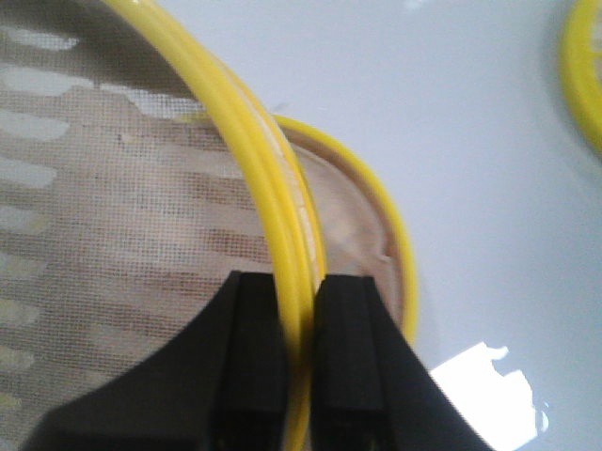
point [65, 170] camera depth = 0.15 metres.
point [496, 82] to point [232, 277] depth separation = 0.25 metres.
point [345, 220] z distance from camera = 0.29 metres.
